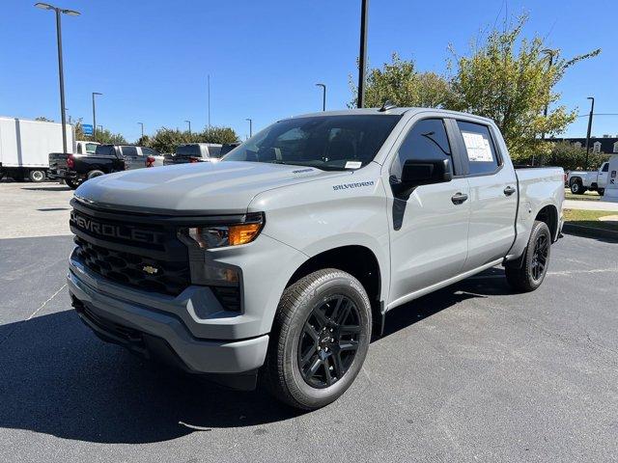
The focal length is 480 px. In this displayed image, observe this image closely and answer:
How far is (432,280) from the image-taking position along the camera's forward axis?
151 inches

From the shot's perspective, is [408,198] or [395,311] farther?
[395,311]

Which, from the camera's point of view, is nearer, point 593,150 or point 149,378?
point 149,378

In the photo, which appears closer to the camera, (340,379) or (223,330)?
(223,330)

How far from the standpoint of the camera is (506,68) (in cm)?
1279

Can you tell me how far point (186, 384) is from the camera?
3.29m

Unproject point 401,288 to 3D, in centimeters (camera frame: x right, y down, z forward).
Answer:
(67, 42, 349)

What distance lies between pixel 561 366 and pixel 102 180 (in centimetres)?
359

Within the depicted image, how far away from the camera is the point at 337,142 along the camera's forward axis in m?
3.67

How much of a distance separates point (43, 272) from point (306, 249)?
4763 millimetres

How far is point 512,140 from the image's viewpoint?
13.7 m

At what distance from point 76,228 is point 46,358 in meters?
1.19

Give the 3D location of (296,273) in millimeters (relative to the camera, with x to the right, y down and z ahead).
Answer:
(-71, 247, 2805)

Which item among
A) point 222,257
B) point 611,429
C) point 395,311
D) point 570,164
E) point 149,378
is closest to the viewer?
point 222,257

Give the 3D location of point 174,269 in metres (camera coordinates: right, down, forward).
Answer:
(-0.70, 0.20, 2.46)

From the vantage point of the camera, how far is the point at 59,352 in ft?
12.2

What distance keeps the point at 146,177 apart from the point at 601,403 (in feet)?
10.7

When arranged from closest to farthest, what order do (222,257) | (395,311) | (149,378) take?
(222,257) < (149,378) < (395,311)

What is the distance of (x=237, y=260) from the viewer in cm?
236

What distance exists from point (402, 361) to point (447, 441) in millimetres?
1021

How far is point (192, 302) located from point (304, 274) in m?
0.74

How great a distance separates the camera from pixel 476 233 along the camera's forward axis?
4.25 metres

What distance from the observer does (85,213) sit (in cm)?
292
